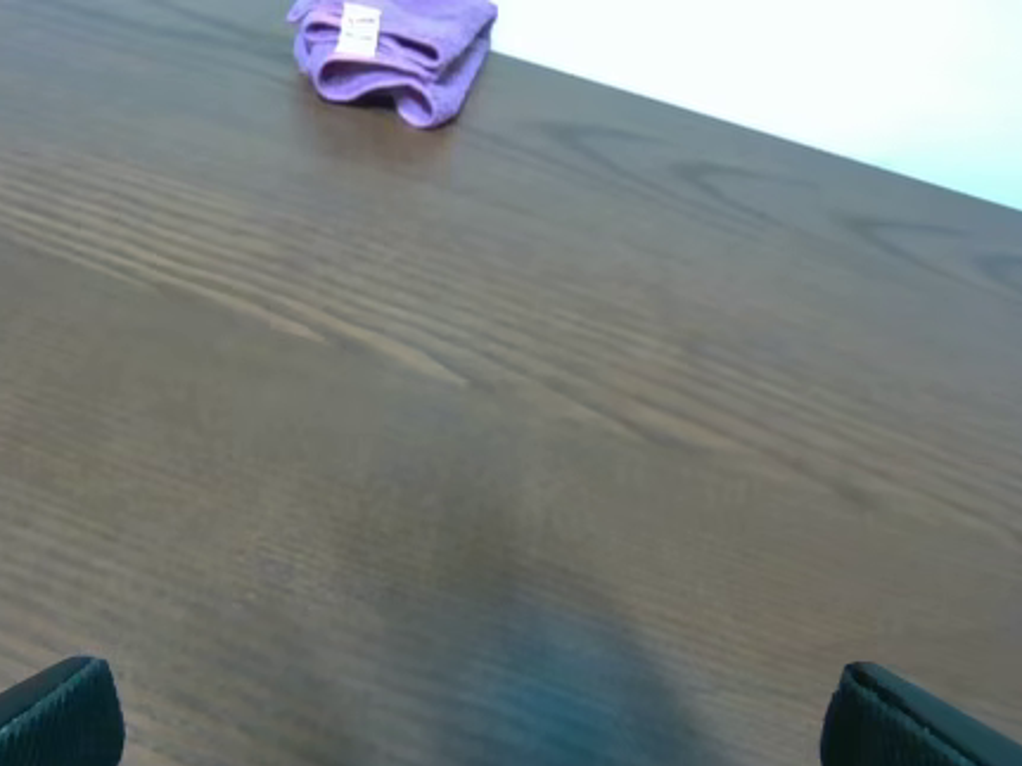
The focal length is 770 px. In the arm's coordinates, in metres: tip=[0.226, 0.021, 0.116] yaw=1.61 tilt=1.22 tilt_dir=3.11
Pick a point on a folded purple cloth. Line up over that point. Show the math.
Folded purple cloth: pixel (411, 55)
Going straight down, the gripper lands: below the image
Error right in the image ~ -0.016 m
Error up in the image ~ 0.406 m
Image right, in the arm's axes = (cos(yaw), sin(yaw)) = (cos(1.61), sin(1.61)) = (-0.039, 0.999)
Image up, in the arm's axes = (-sin(yaw), cos(yaw)) = (-0.999, -0.039)
Move = error right * image right + error up * image up = -0.016 * (-0.039, 0.999) + 0.406 * (-0.999, -0.039) = (-0.405, -0.032) m
Target = tip + move = (0.226, 0.021) + (-0.405, -0.032) = (-0.179, -0.011) m
Length of the move = sqrt((-0.405)**2 + (-0.032)**2) = 0.406 m
Lined up before the move (within 0.02 m)? 0.406 >= 0.02, so no
